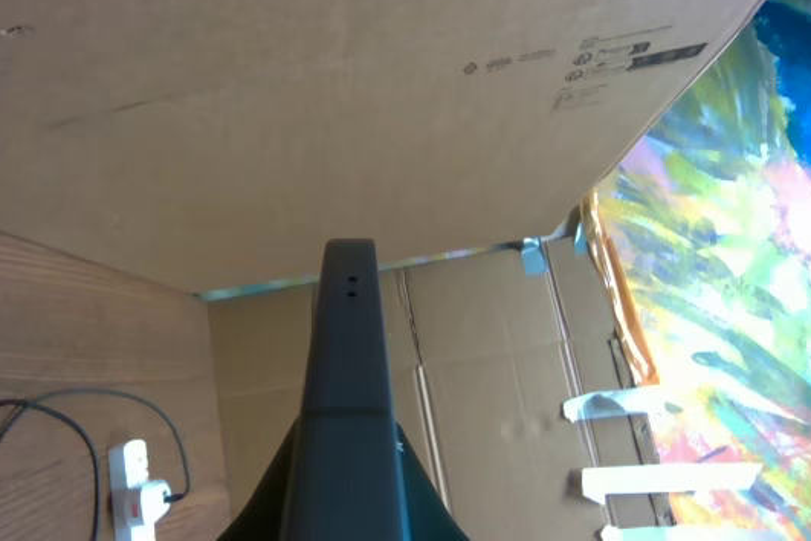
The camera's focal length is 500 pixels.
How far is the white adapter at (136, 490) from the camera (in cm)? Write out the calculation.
Actual size ≈ 7.0 cm
Endpoints: (112, 492), (168, 488)
Size in pixels = √((168 - 112)² + (492 - 488)²) = 56 px
Depth = focal length · actual size / size in pixels = 500 · 7.0 / 56 = 62.5 cm
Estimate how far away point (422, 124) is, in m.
0.490
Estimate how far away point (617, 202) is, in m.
1.054
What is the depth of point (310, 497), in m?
0.065
